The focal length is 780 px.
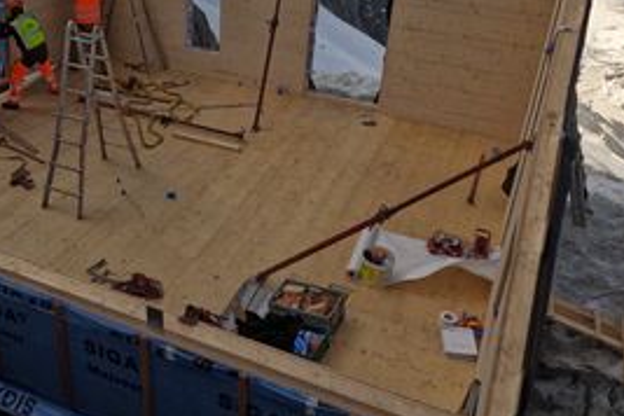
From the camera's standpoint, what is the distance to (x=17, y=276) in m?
8.02

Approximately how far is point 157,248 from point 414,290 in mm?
3210

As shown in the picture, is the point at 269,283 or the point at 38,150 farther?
the point at 38,150

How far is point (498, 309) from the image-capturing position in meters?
7.41

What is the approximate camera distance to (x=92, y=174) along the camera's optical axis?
1138 centimetres

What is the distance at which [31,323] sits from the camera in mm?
8268

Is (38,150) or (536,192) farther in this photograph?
(38,150)

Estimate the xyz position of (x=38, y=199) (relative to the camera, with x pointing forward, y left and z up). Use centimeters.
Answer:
(1051, 377, 11)

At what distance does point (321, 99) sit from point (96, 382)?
799 cm

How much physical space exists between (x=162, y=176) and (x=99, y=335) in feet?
13.4

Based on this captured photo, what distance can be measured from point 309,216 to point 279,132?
2.89 m

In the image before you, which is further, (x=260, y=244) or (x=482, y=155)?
(x=482, y=155)

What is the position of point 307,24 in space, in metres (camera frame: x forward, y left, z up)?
(14.50, 0.10, 3.43)

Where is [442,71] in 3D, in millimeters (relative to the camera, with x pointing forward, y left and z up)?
(14048, -2289, 2437)

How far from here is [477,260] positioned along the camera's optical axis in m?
10.0

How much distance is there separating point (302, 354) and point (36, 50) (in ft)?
25.8

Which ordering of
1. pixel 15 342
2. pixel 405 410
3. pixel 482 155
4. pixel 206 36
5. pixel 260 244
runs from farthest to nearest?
pixel 206 36 > pixel 482 155 > pixel 260 244 > pixel 15 342 > pixel 405 410

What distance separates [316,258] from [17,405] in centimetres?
395

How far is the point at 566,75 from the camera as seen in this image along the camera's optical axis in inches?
366

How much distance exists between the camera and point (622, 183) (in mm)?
21871

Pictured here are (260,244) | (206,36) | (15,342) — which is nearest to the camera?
(15,342)

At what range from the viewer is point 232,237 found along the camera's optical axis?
10284 mm

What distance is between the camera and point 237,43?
594 inches
